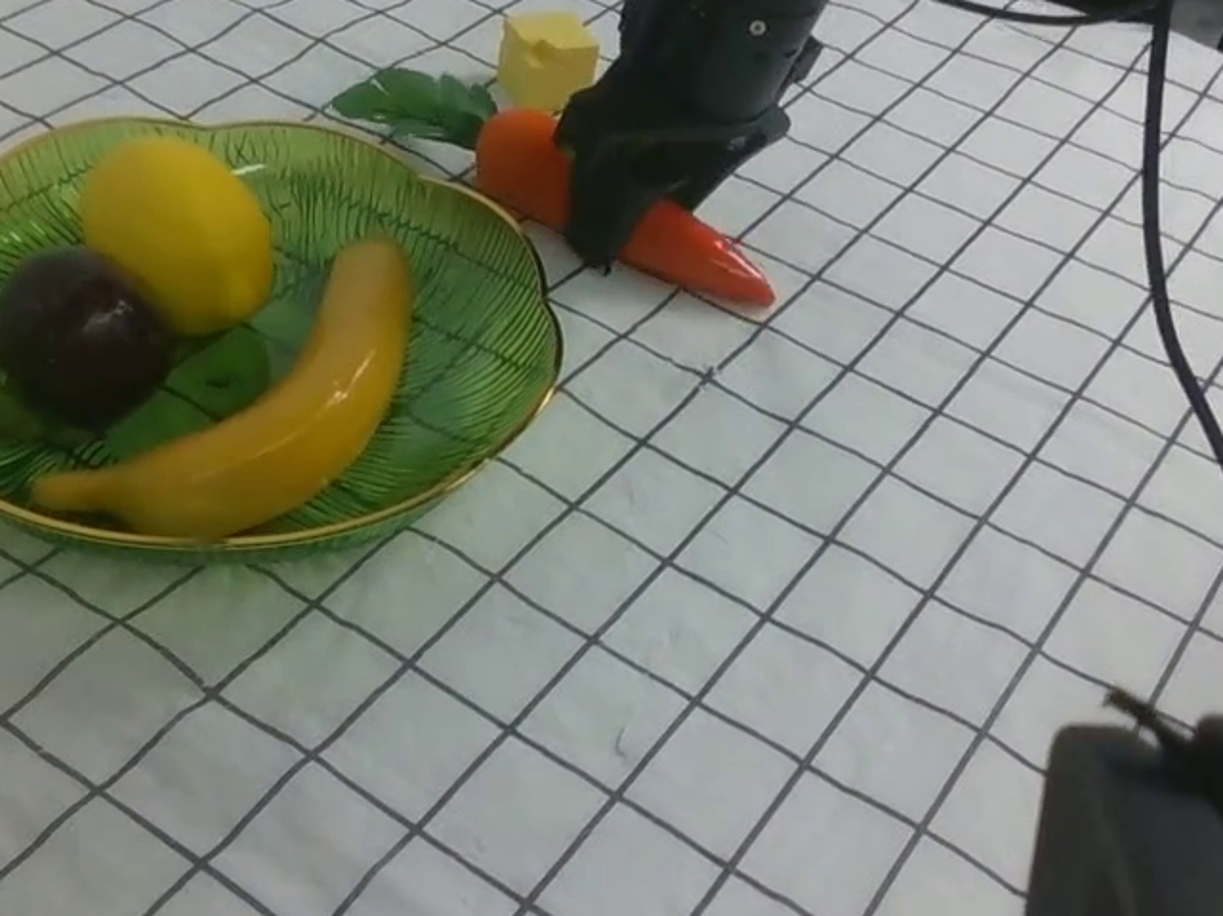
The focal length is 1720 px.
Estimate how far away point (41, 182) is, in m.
0.673
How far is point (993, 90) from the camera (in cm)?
92.8
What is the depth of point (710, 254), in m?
0.724
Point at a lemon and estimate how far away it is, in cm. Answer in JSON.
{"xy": [174, 222], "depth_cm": 61.5}
